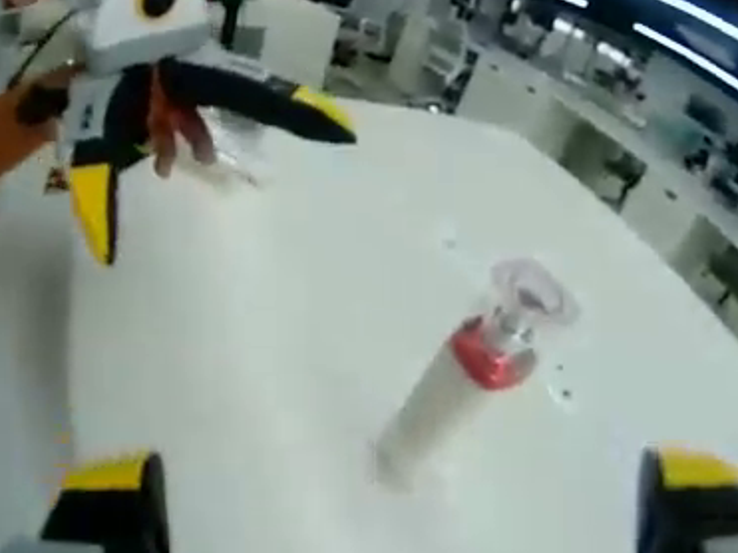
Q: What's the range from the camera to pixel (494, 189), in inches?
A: 27.1 inches, roughly.
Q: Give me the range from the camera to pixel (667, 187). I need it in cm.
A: Roughly 176.5 centimetres from the viewpoint.
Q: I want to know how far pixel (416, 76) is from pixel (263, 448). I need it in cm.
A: It's about 390.4 centimetres.
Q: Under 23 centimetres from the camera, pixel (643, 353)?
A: No.
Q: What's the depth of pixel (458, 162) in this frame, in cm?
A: 73.2 centimetres.
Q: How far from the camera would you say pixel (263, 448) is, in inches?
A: It's 10.0 inches away.
